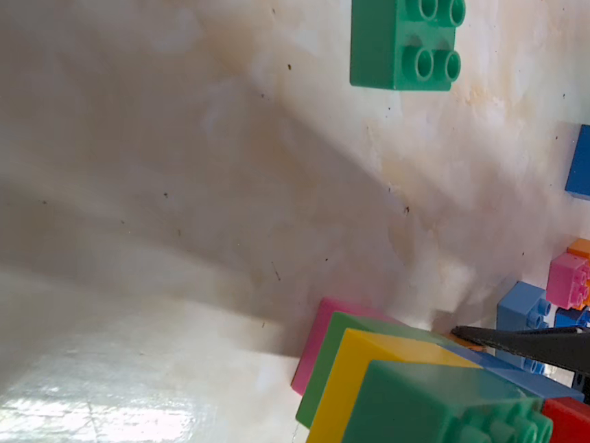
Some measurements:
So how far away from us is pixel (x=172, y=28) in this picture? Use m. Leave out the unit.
0.11
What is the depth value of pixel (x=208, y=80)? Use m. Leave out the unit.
0.12
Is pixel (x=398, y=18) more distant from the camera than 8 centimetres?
Yes.
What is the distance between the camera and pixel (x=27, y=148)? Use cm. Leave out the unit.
10
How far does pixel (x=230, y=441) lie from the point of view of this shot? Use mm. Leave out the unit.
147
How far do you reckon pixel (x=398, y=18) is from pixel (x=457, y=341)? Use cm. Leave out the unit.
16
